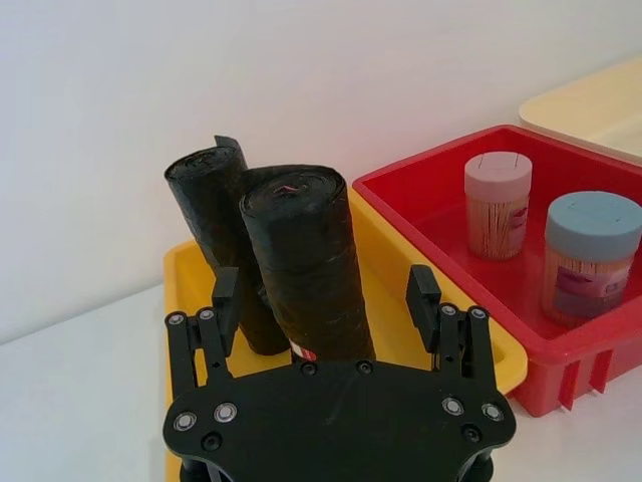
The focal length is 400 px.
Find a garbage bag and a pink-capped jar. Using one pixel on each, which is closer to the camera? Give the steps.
Garbage bag: at (302, 252), depth ≈ 15.8 cm
Pink-capped jar: at (499, 201), depth ≈ 28.7 cm
Comparison: 15.8 < 28.7
Answer: garbage bag
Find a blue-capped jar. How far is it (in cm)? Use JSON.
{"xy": [592, 256], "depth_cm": 22.1}
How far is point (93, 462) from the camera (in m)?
0.263
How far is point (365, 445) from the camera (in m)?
0.095
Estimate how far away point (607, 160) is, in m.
0.297
